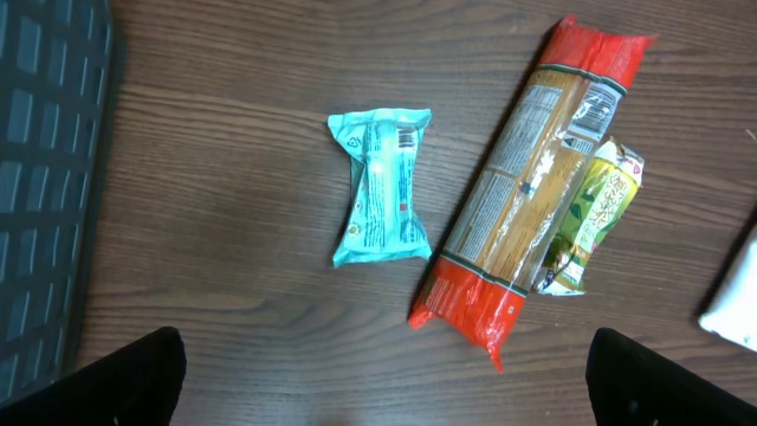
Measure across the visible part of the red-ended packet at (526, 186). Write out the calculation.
True size ~ 26.5 cm
Opposite edges: (461, 331), (597, 31)
Size in pixels = sqrt((597 - 461)**2 + (331 - 31)**2) = 329 px
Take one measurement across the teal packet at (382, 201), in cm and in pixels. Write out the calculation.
True size ~ 12.4 cm
Opposite edges: (379, 109), (384, 260)
Size in pixels = sqrt((384 - 379)**2 + (260 - 109)**2) = 151 px
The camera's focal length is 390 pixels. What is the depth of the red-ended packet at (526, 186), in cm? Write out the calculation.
Distance from the camera = focal length * true size / size in pixels = 390 * 26.5 / 329 = 31.4 cm
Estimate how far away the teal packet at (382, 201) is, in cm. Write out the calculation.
Distance from the camera = focal length * true size / size in pixels = 390 * 12.4 / 151 = 32.0 cm
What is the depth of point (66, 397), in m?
0.062
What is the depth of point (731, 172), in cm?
37.7
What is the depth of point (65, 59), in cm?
23.1
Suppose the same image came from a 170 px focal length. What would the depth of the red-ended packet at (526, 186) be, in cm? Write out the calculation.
Distance from the camera = focal length * true size / size in pixels = 170 * 26.5 / 329 = 13.7 cm
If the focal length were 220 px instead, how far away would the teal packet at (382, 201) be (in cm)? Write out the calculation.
Distance from the camera = focal length * true size / size in pixels = 220 * 12.4 / 151 = 18.1 cm
